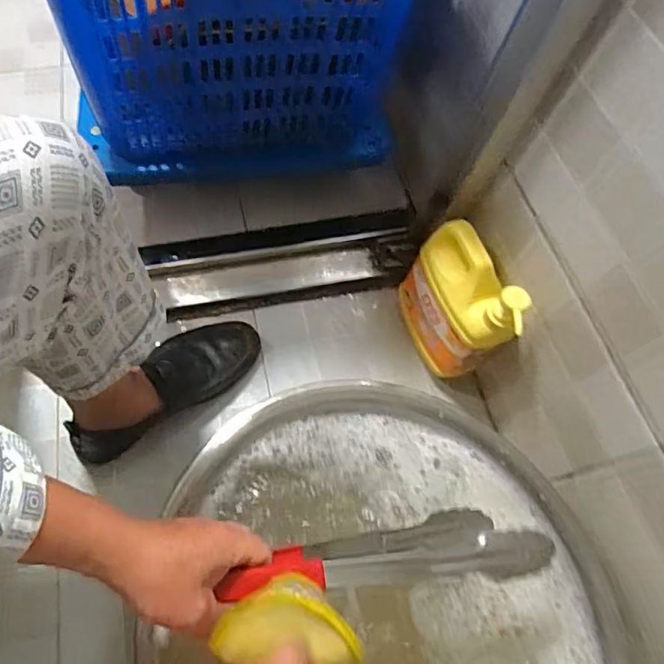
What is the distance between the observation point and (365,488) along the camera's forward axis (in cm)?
67.4

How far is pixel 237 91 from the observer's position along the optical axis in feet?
2.11

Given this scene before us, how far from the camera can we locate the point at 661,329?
20.96 inches

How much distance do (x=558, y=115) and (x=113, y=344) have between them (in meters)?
0.49

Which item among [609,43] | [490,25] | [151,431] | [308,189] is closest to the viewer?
[609,43]

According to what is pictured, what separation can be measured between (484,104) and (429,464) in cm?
40.7

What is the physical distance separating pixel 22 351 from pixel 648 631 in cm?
61.6

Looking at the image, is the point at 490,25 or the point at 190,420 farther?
the point at 190,420

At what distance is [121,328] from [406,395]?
33.1 cm

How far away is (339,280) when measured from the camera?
0.86 meters

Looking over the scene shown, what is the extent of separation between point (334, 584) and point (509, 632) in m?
0.22

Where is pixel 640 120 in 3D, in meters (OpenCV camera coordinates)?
(0.246, -0.179, 0.485)

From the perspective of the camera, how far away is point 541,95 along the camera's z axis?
0.58 metres

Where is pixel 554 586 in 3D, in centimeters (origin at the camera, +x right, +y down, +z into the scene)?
(20.8, 23.9, 67.0)

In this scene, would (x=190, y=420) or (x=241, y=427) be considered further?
(x=190, y=420)

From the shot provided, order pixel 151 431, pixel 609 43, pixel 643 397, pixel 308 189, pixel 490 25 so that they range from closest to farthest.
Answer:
pixel 609 43, pixel 643 397, pixel 490 25, pixel 151 431, pixel 308 189

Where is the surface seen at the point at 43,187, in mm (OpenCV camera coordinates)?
(-193, -96, 332)

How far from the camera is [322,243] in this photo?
0.86 meters

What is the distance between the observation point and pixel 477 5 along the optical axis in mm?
642

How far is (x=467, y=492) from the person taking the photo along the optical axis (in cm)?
68.2

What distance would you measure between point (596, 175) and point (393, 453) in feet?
1.18

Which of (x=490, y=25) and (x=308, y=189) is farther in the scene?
(x=308, y=189)

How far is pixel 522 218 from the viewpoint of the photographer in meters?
0.66
